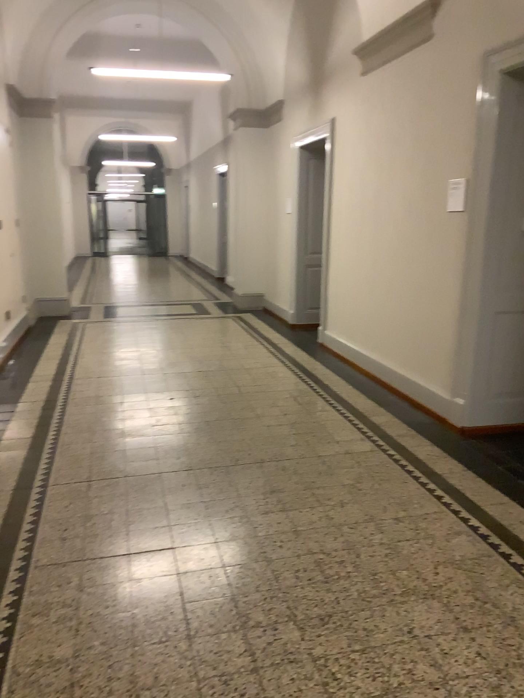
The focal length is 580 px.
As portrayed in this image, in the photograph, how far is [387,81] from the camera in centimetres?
498

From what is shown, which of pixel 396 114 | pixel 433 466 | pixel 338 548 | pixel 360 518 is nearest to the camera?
pixel 338 548

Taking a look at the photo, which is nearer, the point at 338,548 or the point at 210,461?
the point at 338,548

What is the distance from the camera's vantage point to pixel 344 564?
2.56 m

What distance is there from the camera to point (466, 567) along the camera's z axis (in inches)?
100

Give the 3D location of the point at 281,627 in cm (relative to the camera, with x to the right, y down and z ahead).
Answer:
(8, 107, 216)

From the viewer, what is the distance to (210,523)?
289 centimetres

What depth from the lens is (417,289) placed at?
4.67 metres

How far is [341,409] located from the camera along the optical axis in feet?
15.1

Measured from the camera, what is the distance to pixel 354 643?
2084 millimetres

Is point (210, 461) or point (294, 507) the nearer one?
point (294, 507)

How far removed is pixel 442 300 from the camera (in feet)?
14.4

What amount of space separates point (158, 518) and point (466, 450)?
2.06 meters

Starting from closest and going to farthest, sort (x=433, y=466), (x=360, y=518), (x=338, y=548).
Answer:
(x=338, y=548) → (x=360, y=518) → (x=433, y=466)

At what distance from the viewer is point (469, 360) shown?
12.9ft

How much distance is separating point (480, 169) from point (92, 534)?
320cm

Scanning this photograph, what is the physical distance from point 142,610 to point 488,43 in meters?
3.81

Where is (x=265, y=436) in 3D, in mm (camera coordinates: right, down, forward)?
(27, 663, 4031)

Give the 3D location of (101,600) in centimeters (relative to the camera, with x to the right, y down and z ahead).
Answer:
(-64, 103, 230)

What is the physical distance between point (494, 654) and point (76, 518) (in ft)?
6.48

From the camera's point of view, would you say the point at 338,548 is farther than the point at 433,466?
No

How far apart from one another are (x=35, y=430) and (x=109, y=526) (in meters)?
1.55

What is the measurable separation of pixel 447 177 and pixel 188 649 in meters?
3.52
